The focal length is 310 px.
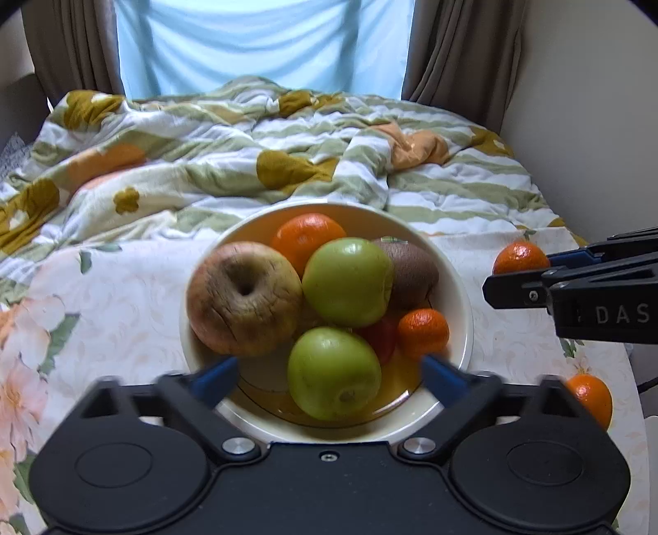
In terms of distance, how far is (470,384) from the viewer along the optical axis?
9.4 cm

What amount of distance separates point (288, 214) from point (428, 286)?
0.123m

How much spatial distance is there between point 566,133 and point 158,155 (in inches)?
46.62

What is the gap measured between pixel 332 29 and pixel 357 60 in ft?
0.604

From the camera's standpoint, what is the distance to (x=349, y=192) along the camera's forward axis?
49.3 cm

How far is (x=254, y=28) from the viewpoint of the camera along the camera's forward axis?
2.931 ft

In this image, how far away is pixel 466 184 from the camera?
668mm

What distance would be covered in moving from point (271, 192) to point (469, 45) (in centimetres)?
103.8

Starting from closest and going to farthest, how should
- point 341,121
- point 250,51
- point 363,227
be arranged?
1. point 363,227
2. point 341,121
3. point 250,51

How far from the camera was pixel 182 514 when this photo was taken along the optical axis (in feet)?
0.127

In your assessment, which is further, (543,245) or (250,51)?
(250,51)

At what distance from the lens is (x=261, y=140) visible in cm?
72.8

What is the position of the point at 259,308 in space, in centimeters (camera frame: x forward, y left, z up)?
(15.7, 3.6, -1.1)

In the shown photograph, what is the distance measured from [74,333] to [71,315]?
21mm

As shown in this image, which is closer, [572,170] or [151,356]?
[151,356]

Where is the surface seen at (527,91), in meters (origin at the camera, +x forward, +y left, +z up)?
(0.783, -0.733, 0.725)

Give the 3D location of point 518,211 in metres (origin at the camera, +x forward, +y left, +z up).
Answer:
(0.624, -0.458, 0.185)

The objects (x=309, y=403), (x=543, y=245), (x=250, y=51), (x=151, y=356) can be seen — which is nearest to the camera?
(x=309, y=403)

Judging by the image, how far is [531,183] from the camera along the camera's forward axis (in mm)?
700

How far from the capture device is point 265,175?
1.884ft

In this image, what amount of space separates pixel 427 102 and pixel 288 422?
1303 millimetres

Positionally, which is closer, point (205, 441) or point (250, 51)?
point (205, 441)

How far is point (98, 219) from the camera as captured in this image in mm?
493
